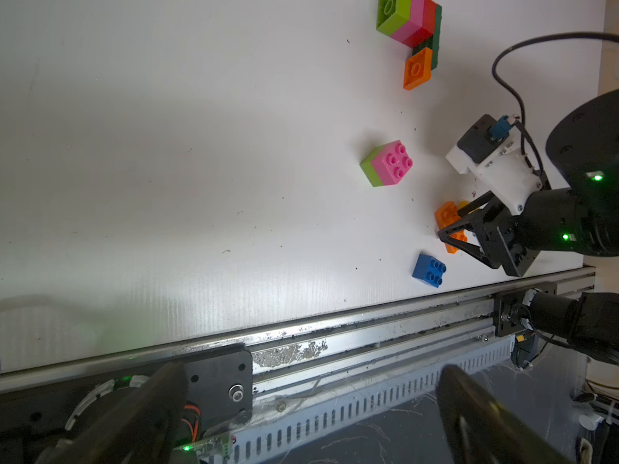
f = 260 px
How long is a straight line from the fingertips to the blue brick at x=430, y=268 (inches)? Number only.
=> 11.1
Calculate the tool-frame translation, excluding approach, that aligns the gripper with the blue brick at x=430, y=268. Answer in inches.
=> 6.1 right, then 4.0 down
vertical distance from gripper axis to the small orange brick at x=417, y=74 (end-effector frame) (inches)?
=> 4.1 up
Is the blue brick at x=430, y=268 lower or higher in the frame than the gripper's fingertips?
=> higher
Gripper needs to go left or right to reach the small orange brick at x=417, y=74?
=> right
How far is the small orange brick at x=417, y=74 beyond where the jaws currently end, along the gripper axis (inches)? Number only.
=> 11.0
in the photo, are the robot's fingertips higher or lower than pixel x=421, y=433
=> higher
